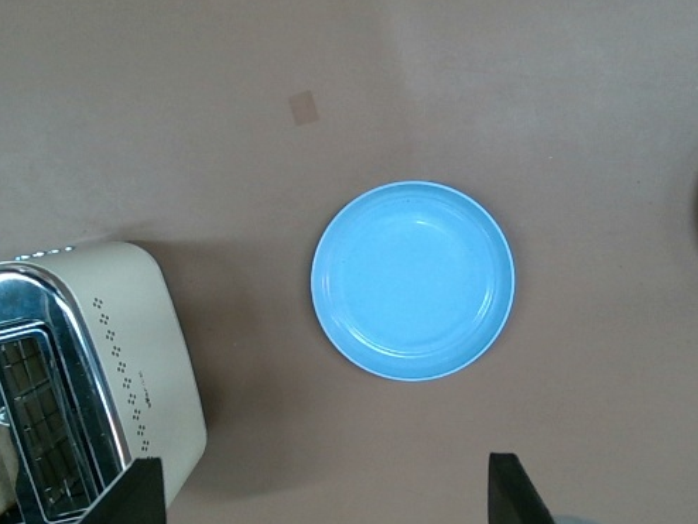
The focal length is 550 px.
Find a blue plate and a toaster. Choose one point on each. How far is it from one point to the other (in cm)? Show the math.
Blue plate: pixel (411, 276), depth ≈ 54.8 cm
Toaster: pixel (69, 338), depth ≈ 38.2 cm
Difference in the image plane ≈ 25.7 cm
Depth difference = 54.8 - 38.2 = 16.6 cm
Straight-line distance = √(difference in the image plane² + depth difference²) = √(25.7² + 16.6²) = 30.6 cm
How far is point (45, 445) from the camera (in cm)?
40.6
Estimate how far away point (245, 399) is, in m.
0.575
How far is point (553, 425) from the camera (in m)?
0.576
